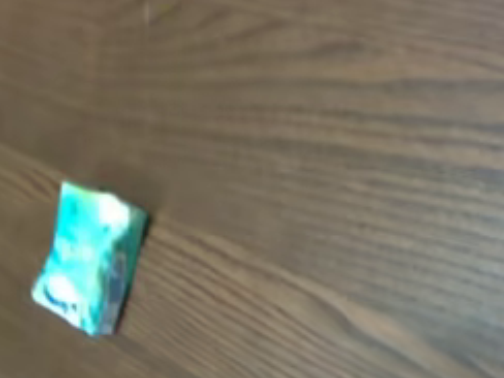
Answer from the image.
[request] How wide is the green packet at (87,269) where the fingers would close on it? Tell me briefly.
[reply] The span of the green packet at (87,269) from edge to edge is 0.046 meters.
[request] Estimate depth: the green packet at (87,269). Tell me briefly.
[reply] The green packet at (87,269) appears at a camera distance of 0.363 meters.
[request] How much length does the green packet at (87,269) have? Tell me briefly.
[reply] In real life, the green packet at (87,269) is about 0.074 meters long.
